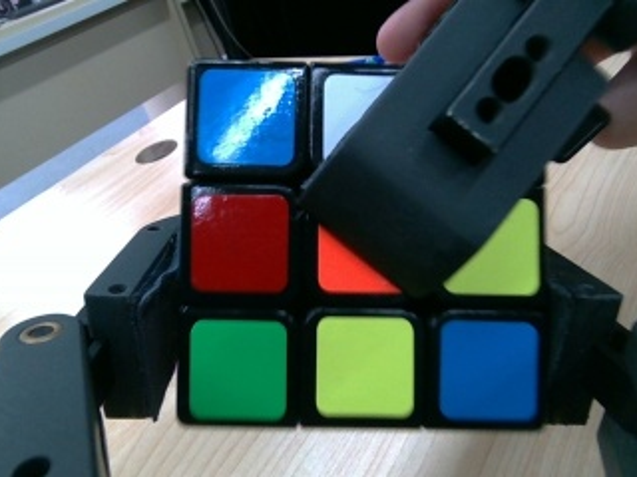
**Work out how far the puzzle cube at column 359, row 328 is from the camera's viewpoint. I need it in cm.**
7 cm

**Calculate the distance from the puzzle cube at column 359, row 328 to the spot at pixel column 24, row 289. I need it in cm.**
34 cm

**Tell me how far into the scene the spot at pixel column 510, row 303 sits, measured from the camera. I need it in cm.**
7 cm

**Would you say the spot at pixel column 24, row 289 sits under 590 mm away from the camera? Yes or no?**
yes

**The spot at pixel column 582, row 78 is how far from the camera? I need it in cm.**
7 cm

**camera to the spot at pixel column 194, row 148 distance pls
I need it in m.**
0.07 m

